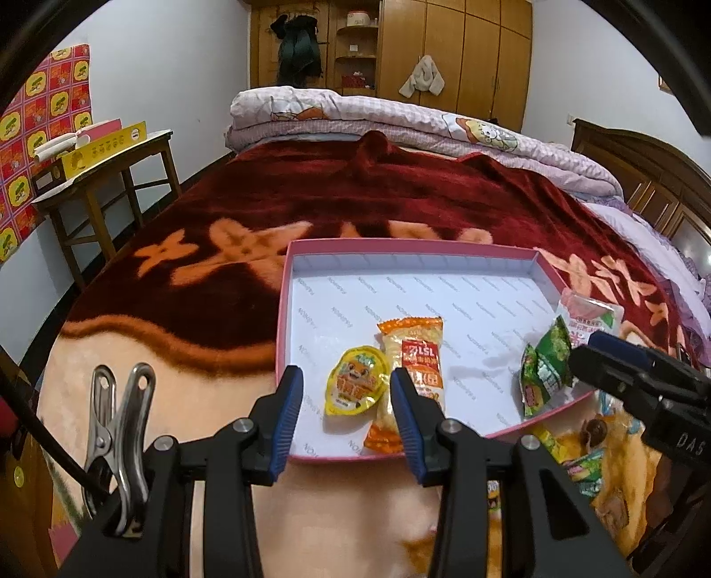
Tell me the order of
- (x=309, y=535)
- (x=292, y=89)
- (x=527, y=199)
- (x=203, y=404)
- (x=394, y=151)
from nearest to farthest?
(x=309, y=535)
(x=203, y=404)
(x=527, y=199)
(x=394, y=151)
(x=292, y=89)

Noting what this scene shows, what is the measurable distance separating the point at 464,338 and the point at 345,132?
0.86 m

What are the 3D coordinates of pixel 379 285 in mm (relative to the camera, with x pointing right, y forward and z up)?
(31, 237, 16)

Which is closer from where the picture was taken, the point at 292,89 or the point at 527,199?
the point at 527,199

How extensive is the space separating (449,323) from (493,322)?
0.05 m

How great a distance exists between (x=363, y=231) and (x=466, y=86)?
279.2 centimetres

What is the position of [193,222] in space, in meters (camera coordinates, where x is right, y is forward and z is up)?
(-0.211, 0.326, 0.114)

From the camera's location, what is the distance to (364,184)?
0.44m

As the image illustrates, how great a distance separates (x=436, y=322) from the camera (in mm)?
199

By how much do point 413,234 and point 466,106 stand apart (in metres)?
2.75

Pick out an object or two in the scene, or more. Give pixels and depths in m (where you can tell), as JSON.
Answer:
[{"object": "orange cracker packet", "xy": [413, 369]}, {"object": "wooden table", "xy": [102, 187]}, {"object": "yellow jelly cup", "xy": [353, 387], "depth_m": 0.154}, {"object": "shallow pink tray", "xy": [285, 285], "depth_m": 0.193}, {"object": "pink drink pouch", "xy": [590, 314]}]

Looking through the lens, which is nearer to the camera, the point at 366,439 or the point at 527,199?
the point at 366,439

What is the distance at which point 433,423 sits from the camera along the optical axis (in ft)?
0.26

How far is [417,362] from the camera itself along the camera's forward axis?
6.36 inches

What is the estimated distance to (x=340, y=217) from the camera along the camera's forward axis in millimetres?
325

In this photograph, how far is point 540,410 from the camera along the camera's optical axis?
0.15 m

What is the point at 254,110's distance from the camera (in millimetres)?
730

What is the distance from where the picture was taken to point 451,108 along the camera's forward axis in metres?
2.01
